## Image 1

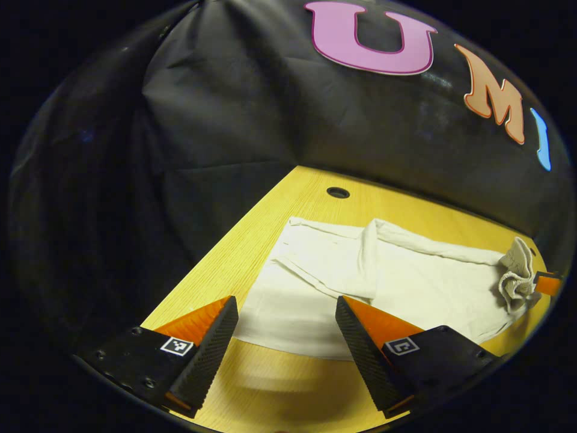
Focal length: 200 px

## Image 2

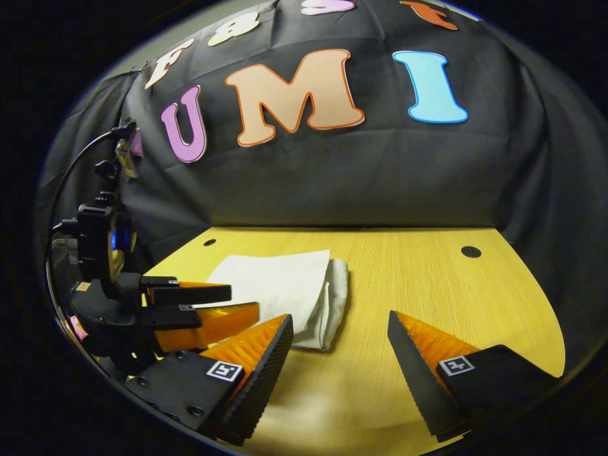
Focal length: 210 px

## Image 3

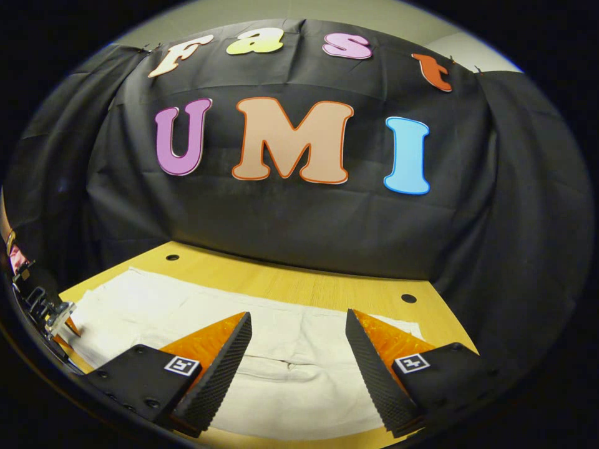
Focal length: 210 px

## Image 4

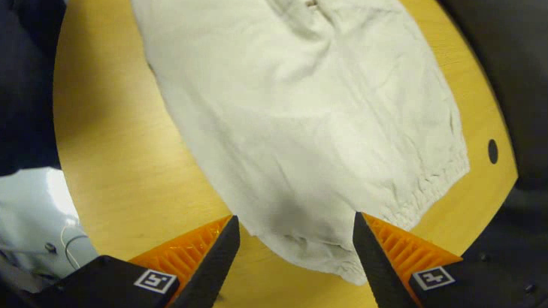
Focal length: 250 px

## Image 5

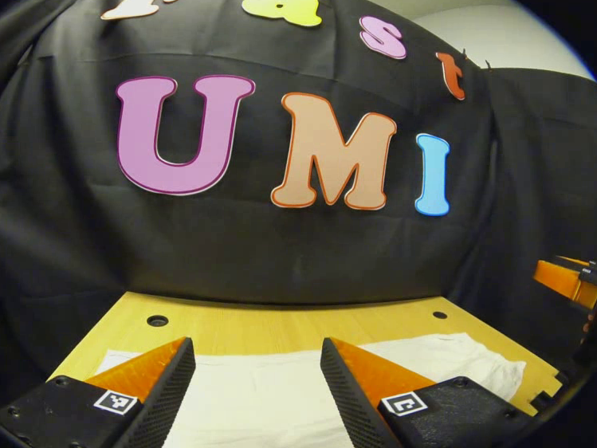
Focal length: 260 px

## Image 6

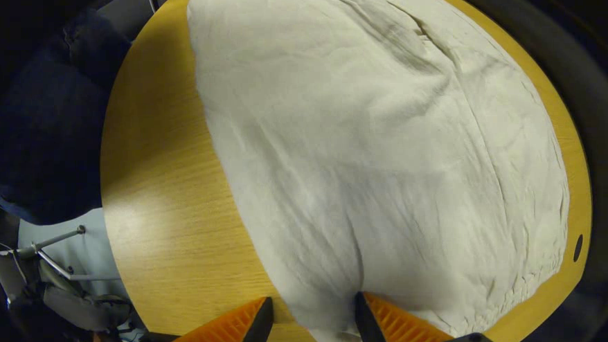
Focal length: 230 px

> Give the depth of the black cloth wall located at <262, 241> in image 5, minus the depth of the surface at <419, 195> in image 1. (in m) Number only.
0.144
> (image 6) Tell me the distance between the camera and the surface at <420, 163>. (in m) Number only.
0.129
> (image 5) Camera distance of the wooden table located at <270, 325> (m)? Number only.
0.563
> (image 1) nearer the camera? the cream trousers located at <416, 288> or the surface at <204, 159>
cream trousers located at <416, 288>
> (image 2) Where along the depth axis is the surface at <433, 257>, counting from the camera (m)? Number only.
0.377
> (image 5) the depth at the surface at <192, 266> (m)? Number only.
0.584
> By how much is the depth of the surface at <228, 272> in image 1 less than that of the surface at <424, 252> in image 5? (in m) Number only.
0.486
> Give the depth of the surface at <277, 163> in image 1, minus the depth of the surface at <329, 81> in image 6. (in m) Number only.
0.380
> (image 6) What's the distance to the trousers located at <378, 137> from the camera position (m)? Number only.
0.134
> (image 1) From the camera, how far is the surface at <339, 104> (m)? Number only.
0.373
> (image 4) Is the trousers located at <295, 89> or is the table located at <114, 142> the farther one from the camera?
trousers
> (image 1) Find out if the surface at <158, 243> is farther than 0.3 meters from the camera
Yes.
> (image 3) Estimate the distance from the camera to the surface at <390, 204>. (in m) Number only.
0.572
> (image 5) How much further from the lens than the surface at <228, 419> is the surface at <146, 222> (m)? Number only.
0.275
